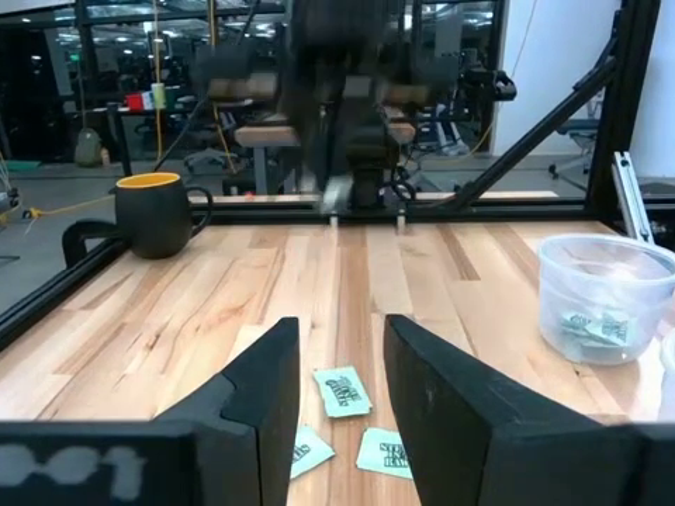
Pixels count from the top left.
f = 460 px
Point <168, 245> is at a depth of 61.6 centimeters.
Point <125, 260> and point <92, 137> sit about 424.1 centimeters from each other.
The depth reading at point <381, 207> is 75.7 centimeters.
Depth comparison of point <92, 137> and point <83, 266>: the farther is point <92, 137>.
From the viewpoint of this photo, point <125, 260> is 62.3 centimeters away.
